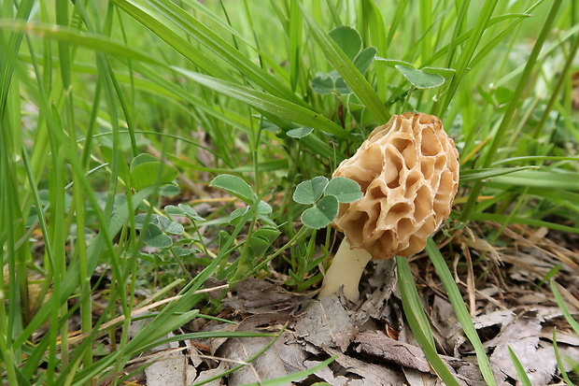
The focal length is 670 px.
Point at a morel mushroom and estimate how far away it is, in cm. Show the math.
Pixel: (392, 196)
Edge pixels: (327, 295), (437, 118)
Apparent span = √((437 - 327)² + (295 - 118)²) = 208 px
Real span ≈ 8.4 cm
Distance = focal length × real span / apparent span = 670 × 8.4 / 208 = 27.1 cm
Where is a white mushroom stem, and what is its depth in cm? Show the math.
Pixel: (345, 272)
Edge pixels: (330, 295), (357, 249)
Apparent span = √((357 - 330)² + (295 - 249)²) = 53 px
Real span ≈ 2.4 cm
Distance = focal length × real span / apparent span = 670 × 2.4 / 53 = 30.3 cm
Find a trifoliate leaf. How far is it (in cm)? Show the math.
Pixel: (420, 78)
Edge pixels: (396, 68), (443, 83)
Apparent span = √((443 - 396)² + (83 - 68)²) = 49 px
Real span ≈ 1.9 cm
Distance = focal length × real span / apparent span = 670 × 1.9 / 49 = 26.0 cm
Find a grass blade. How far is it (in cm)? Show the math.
Pixel: (268, 104)
Edge pixels: (175, 68), (352, 137)
Apparent span = √((352 - 175)² + (137 - 68)²) = 190 px
Real span ≈ 7.7 cm
Distance = focal length × real span / apparent span = 670 × 7.7 / 190 = 27.2 cm
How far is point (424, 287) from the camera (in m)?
0.324
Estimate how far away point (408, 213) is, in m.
0.263
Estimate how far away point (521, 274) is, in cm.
34.2
